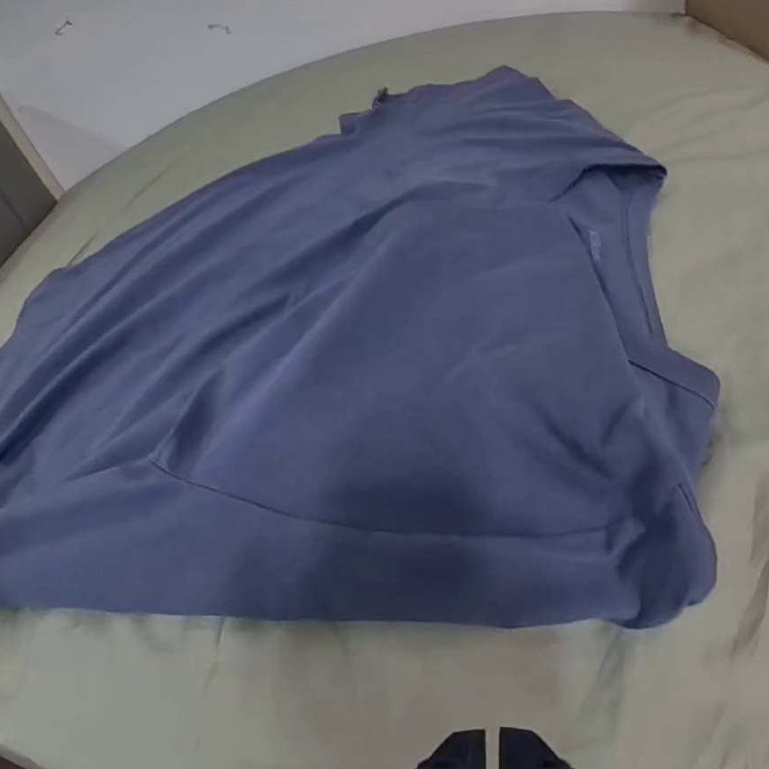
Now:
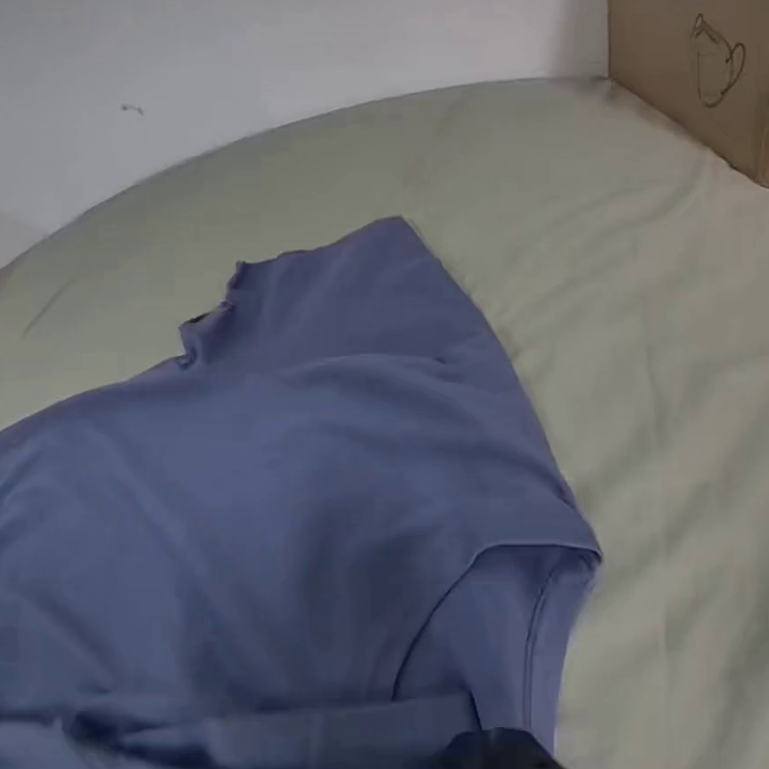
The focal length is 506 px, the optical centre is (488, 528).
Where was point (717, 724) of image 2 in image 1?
out of view
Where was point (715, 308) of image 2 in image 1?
out of view
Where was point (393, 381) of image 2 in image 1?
[540, 182]
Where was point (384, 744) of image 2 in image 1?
[560, 415]
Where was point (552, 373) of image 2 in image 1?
[675, 192]
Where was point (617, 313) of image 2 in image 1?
[723, 163]
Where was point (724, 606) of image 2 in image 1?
out of view
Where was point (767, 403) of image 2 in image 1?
out of view
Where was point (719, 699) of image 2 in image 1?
out of view
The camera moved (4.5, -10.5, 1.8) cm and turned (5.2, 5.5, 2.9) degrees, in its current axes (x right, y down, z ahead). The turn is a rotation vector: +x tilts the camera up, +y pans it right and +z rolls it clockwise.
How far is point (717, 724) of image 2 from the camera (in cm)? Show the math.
Match in image 1: out of view, so can't triangulate
Depth ~ 17.2 cm
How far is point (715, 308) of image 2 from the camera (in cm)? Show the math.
Match in image 1: out of view, so can't triangulate
Depth ~ 29.0 cm
